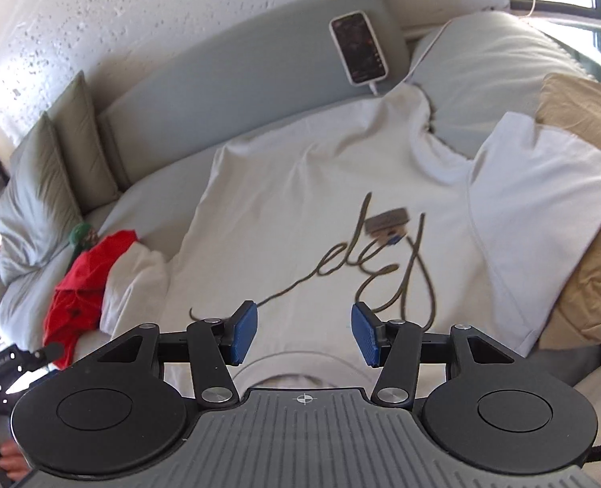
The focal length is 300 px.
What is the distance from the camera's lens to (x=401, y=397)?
56 mm

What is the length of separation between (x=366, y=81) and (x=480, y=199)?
1.318 feet

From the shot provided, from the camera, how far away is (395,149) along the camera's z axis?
402mm

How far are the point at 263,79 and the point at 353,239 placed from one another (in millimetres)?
491

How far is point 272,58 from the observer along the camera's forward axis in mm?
570

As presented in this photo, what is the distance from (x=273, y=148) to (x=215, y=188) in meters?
0.131

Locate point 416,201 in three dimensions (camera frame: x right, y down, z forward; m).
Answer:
(0.128, -0.047, 0.310)

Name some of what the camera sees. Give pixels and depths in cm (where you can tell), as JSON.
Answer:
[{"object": "white T-shirt", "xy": [302, 188], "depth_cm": 42.0}, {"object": "phone", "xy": [360, 47], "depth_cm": 50.2}, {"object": "tan garment", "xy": [581, 276]}, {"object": "grey sofa seat", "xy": [158, 188], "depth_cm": 66.0}]

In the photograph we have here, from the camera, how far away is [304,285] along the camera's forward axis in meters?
0.293

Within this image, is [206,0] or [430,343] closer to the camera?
[430,343]

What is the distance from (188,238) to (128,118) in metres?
0.596

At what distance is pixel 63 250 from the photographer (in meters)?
0.747

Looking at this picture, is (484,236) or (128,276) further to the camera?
(128,276)

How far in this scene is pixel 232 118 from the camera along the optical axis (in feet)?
2.184

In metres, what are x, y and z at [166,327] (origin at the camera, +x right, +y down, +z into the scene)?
(-0.158, 0.099, 0.316)

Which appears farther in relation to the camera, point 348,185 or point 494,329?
point 348,185

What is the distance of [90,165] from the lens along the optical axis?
75.6cm

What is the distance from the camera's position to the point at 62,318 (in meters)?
0.362
